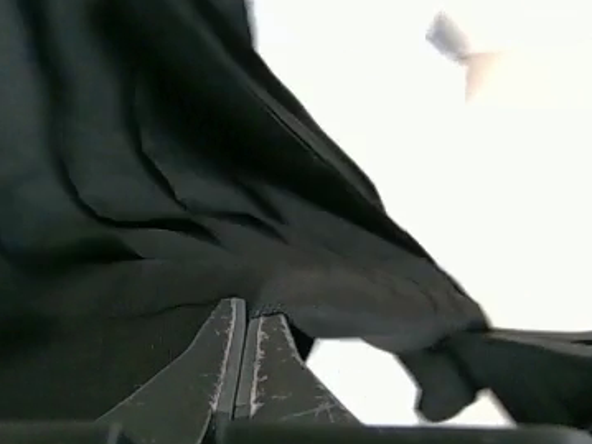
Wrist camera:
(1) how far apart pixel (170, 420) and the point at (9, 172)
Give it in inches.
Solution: 9.9 in
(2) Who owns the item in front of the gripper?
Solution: Can't tell from the photo
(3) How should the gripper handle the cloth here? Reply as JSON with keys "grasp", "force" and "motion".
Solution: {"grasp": "pinch a raised fold between the fingertips", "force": "light but firm enough not to slip", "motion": "lift slowly and avoid snagging"}
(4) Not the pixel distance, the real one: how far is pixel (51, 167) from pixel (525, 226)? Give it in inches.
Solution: 26.8 in
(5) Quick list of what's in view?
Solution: Dark cloth, gripper fingers, bright white background
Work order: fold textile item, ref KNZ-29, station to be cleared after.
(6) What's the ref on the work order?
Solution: KNZ-29
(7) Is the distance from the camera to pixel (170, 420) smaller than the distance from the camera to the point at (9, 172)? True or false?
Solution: true
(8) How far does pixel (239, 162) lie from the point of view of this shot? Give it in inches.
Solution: 13.7 in
